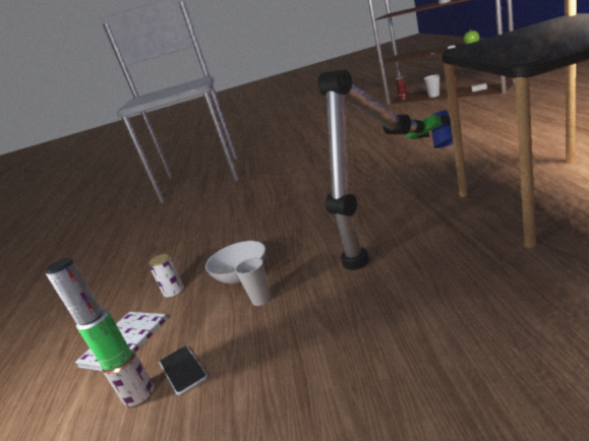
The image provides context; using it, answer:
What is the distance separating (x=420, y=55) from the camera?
2.64 m

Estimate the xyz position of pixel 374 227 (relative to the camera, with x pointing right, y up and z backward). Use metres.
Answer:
(0.260, -0.021, -1.489)

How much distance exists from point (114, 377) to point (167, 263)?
45.1 cm

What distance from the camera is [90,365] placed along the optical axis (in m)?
1.22

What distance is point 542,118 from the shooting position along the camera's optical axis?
194.6 centimetres

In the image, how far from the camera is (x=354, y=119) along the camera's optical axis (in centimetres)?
275.0

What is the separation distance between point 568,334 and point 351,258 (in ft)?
1.87

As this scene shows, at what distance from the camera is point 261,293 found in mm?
1251

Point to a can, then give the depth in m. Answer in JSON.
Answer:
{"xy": [106, 341], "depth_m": 0.976}

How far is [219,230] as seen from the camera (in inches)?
71.42

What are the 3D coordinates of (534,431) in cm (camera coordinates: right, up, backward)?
(38.8, -34.1, -72.2)

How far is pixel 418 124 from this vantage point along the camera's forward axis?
4.713 feet

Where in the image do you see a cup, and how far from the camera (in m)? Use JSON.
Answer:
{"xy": [254, 280], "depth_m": 1.227}

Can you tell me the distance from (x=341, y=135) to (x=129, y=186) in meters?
1.89

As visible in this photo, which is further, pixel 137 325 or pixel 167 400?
pixel 137 325

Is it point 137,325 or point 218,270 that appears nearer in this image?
point 137,325

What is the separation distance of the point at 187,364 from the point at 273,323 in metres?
0.23

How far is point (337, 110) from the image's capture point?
1.17 metres
